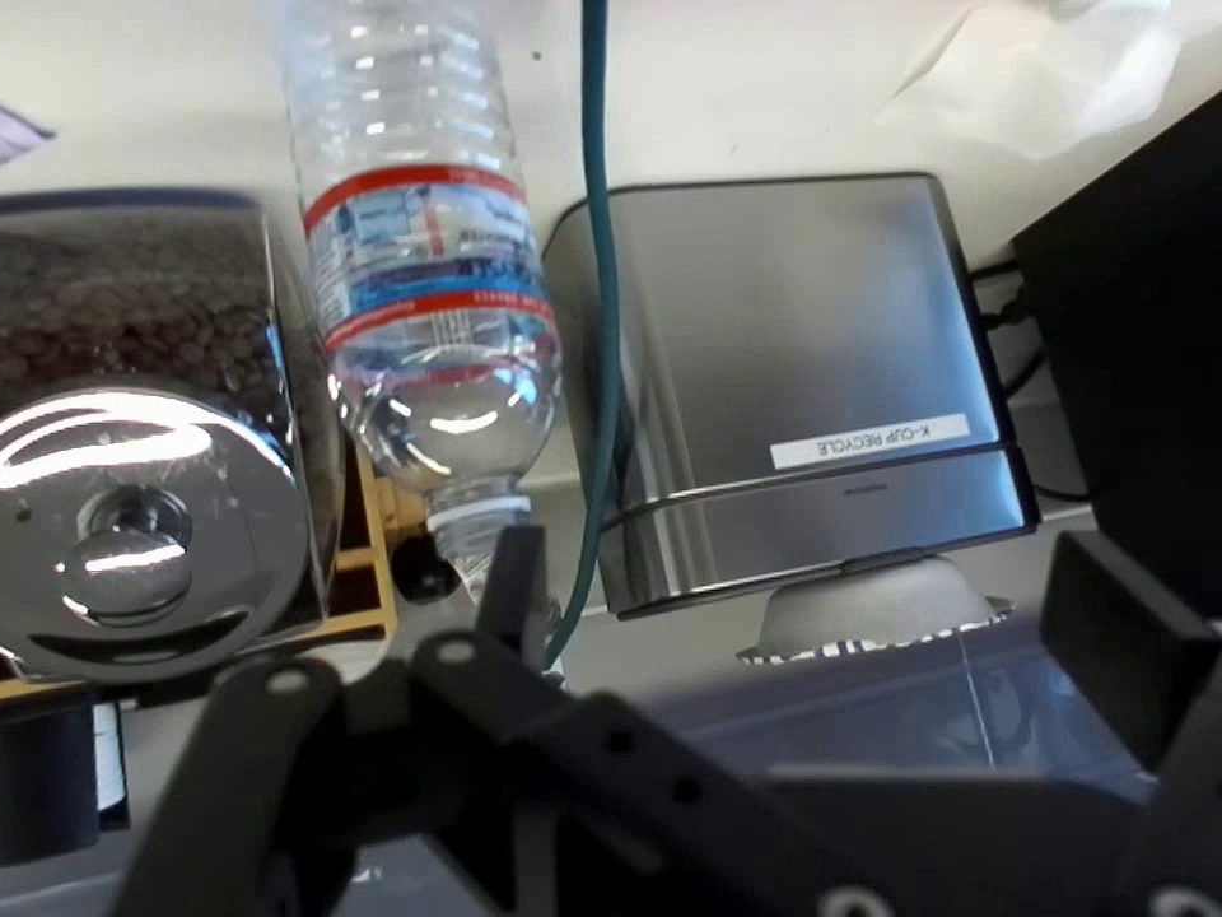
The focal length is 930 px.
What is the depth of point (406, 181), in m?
0.242
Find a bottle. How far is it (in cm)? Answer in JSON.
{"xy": [427, 269], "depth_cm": 23.7}
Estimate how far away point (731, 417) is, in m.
0.471
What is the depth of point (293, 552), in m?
0.381
